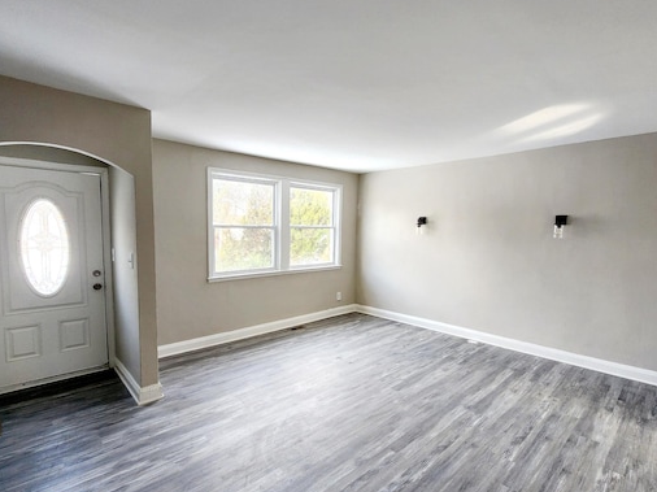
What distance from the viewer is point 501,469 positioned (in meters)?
2.20

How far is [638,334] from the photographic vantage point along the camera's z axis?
3.47m

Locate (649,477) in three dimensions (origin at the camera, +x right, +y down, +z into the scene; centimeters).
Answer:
(209, 150, 210)

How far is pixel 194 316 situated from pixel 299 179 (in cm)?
248

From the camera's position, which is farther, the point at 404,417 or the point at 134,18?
the point at 404,417

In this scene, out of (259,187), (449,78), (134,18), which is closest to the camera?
(134,18)

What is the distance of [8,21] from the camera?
1.86 m

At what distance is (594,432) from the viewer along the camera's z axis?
8.48 ft

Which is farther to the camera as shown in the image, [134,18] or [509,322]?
[509,322]

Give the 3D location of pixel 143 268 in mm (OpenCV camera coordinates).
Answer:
(-1590, 199, 3134)

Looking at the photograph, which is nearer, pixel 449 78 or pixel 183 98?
pixel 449 78

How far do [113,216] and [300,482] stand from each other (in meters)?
3.17

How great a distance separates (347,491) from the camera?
2.03 meters

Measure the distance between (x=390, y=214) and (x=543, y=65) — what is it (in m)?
3.85

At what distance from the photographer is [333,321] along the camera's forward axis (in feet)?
19.0

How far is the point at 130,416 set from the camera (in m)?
2.92

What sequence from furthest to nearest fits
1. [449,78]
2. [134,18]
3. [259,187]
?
[259,187] > [449,78] > [134,18]

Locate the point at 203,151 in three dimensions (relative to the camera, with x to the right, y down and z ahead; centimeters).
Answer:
(-155, -117, 454)

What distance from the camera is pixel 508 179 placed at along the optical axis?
14.6ft

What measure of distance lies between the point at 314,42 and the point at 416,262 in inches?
161

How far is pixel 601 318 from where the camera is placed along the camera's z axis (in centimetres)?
371

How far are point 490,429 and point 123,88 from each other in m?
3.79

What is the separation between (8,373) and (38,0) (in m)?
3.26
